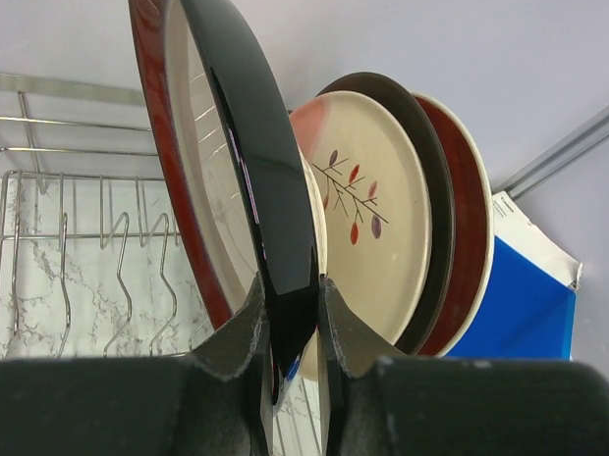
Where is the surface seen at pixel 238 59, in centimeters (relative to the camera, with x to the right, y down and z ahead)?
(-1.9, -4.8, 10.9)

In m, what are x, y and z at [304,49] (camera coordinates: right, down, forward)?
(0.000, -0.141, 0.303)

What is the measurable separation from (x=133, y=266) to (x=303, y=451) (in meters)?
0.219

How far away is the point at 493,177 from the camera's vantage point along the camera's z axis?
61.1 centimetres

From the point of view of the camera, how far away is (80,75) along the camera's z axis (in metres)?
0.272

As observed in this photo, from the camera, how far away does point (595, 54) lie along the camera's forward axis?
0.401 metres

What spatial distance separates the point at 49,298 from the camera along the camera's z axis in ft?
0.997

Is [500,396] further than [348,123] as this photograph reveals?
No

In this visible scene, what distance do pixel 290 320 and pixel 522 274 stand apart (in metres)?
0.509

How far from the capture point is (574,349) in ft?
1.894

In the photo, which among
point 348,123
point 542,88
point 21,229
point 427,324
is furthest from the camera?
point 542,88

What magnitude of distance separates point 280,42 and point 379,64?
0.315ft

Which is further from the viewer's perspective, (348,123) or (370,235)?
(348,123)

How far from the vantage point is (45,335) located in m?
0.291

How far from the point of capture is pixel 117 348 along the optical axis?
30.7 cm

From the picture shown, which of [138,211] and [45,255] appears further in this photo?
[138,211]

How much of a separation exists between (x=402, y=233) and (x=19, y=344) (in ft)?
0.944

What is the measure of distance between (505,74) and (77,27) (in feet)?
1.257

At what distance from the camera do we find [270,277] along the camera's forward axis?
0.106m

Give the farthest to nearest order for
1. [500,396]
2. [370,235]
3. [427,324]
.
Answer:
[370,235], [427,324], [500,396]

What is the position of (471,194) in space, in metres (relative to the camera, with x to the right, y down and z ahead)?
(0.097, -0.019, 0.223)

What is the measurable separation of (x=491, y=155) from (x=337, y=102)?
357mm

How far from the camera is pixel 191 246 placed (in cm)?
26.7
